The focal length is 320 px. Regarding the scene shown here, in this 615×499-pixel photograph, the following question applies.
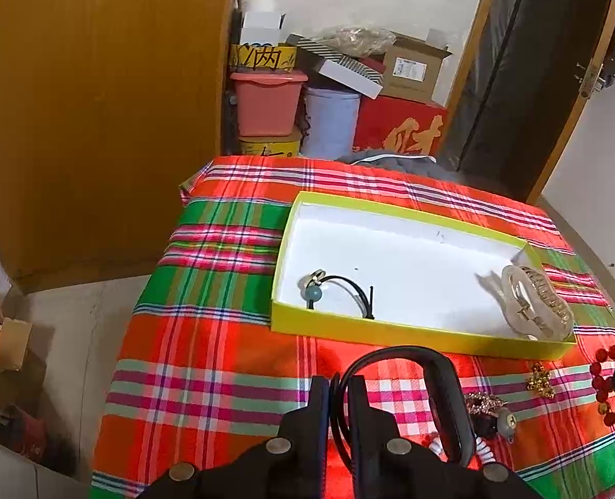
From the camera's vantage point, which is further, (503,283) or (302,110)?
(302,110)

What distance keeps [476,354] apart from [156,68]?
72.6 centimetres

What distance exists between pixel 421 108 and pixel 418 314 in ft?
3.621

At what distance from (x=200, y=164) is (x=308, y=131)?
1.481 ft

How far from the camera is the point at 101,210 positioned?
70.2 centimetres

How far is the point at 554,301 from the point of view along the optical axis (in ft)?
0.727

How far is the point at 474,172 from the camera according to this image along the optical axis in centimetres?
186.8

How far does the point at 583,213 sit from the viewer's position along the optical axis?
53.53 inches

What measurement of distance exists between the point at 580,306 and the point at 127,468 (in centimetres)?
49.7

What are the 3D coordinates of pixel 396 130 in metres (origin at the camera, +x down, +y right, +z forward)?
(-0.480, 0.335, 1.146)

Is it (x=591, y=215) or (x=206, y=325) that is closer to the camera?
(x=206, y=325)

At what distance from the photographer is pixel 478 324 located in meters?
0.248

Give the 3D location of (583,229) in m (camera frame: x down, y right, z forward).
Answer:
(-0.212, 1.654, 1.366)

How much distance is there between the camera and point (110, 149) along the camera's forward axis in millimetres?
606

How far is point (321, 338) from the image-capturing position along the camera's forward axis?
0.737 feet

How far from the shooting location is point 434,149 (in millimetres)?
1241

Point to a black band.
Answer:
(446, 393)

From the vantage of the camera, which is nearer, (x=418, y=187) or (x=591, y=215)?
(x=418, y=187)
